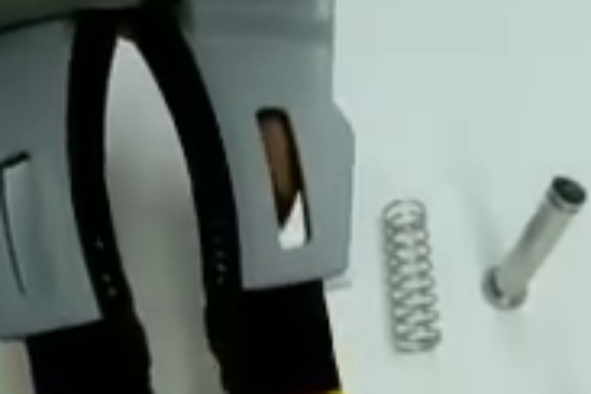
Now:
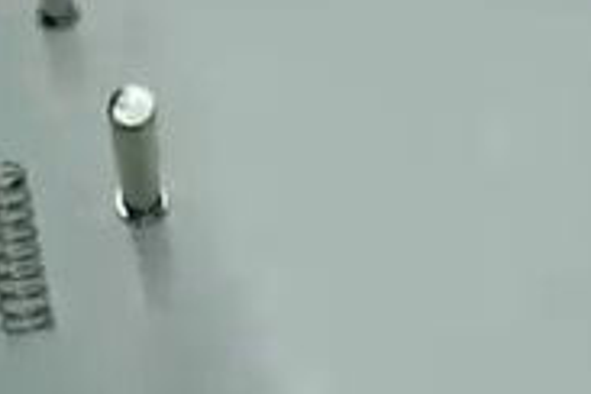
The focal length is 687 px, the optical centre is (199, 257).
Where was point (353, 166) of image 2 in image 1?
out of view
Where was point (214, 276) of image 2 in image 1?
out of view
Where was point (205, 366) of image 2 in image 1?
out of view
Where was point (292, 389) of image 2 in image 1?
out of view
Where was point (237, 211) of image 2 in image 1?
out of view
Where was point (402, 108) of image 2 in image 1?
out of view
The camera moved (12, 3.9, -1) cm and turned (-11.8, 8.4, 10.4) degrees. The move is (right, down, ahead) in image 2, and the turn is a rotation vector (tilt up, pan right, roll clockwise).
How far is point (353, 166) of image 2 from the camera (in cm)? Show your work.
Match in image 1: out of view, so can't triangulate
Depth by eye ~ 22.4 cm
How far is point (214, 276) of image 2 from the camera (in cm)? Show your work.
Match in image 1: out of view, so can't triangulate
Depth by eye ~ 20.9 cm
